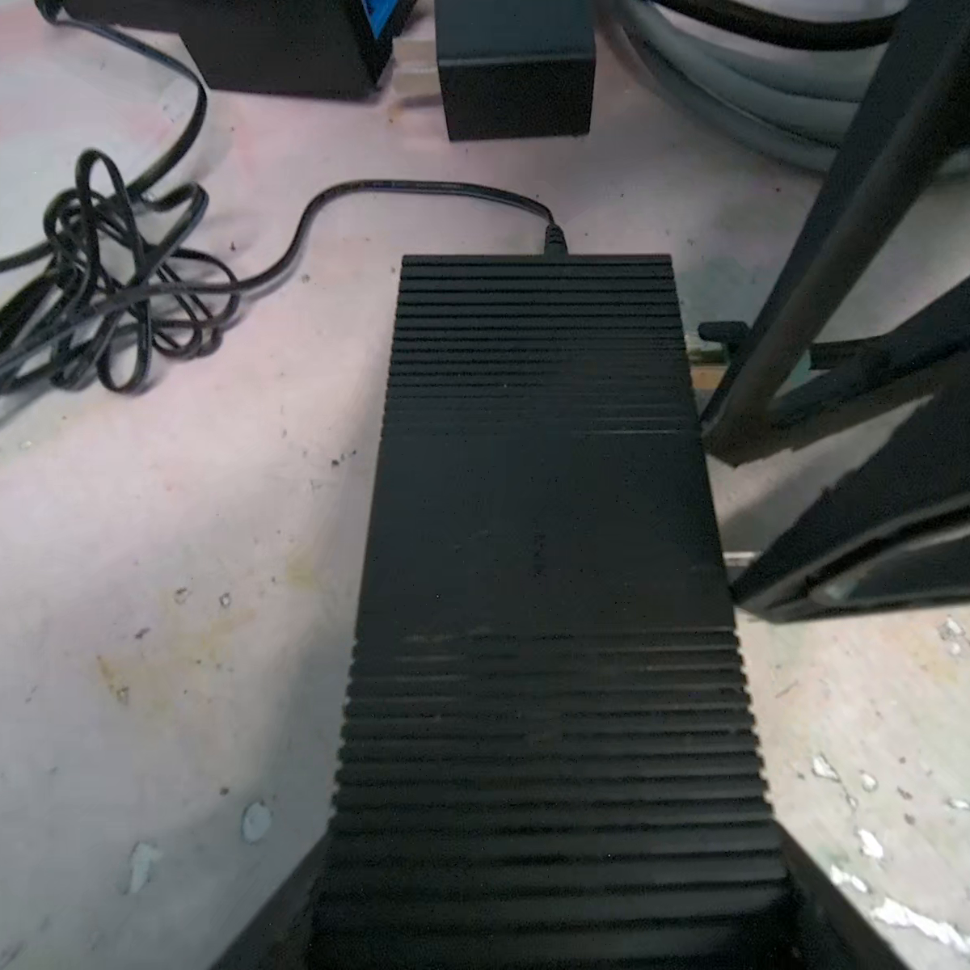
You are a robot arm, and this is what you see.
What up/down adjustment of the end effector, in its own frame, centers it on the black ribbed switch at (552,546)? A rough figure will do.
Up 4 cm

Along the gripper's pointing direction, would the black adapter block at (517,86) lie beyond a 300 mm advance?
No

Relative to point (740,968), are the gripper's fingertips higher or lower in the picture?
Higher

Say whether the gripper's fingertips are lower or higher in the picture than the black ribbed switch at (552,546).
Lower

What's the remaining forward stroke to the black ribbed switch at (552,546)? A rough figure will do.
Roughly 3 cm

